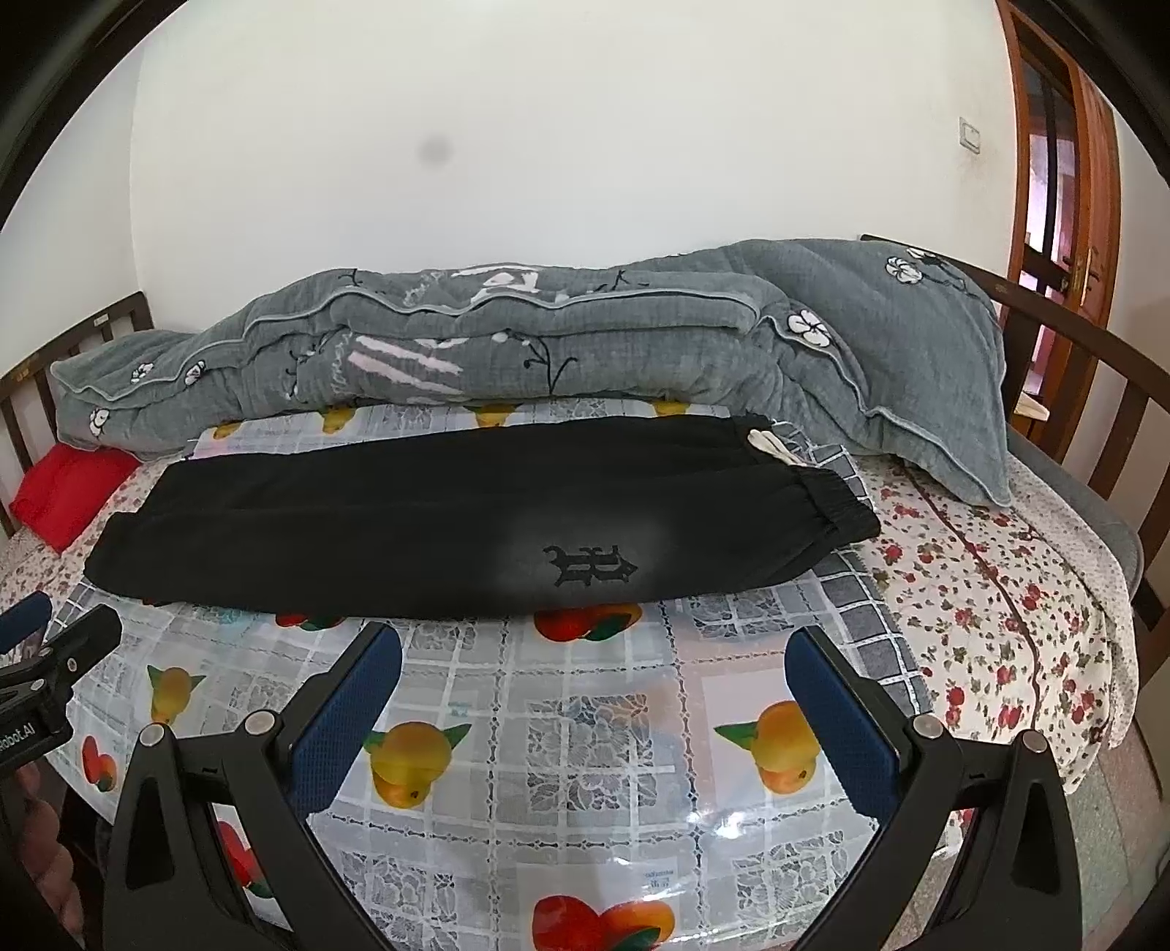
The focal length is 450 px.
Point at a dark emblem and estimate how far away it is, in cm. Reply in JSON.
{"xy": [589, 568], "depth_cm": 35.4}
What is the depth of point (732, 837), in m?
0.207
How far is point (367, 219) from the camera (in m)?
0.689
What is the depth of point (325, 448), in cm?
55.2
